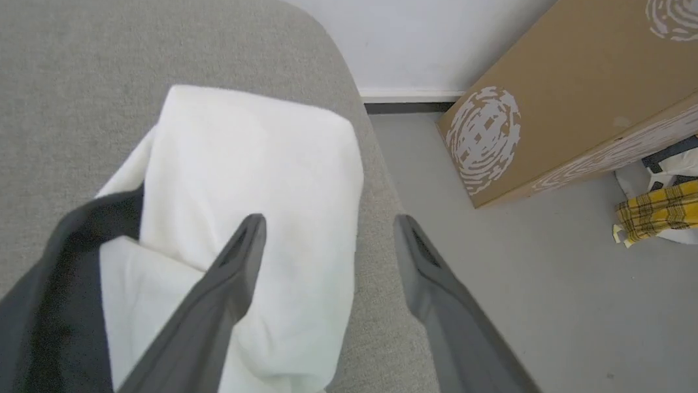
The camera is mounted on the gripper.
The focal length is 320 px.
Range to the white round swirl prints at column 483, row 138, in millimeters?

685 millimeters

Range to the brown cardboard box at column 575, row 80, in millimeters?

513 millimeters

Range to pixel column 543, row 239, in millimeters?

770 millimeters

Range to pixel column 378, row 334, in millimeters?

217 millimeters

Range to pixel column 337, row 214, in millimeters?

157 millimeters

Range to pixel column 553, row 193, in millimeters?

837 millimeters

